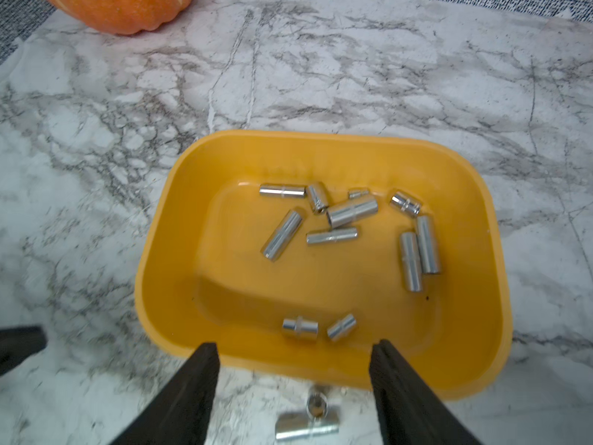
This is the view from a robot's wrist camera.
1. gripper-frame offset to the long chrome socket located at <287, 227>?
0.9 centimeters left, 2.5 centimeters down, 14.3 centimeters forward.
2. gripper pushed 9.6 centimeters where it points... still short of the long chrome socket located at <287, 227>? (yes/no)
Yes.
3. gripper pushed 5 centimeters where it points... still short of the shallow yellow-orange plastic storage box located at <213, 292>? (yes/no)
Yes.
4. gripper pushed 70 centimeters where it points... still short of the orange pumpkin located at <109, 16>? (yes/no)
No.
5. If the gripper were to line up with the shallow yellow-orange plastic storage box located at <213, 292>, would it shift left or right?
Left.
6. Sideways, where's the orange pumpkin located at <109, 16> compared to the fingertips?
24.2 centimeters left.
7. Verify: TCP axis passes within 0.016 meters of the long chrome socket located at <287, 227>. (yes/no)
No.
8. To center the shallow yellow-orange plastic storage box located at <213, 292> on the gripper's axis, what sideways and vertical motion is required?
7.7 centimeters left, 7.3 centimeters down.
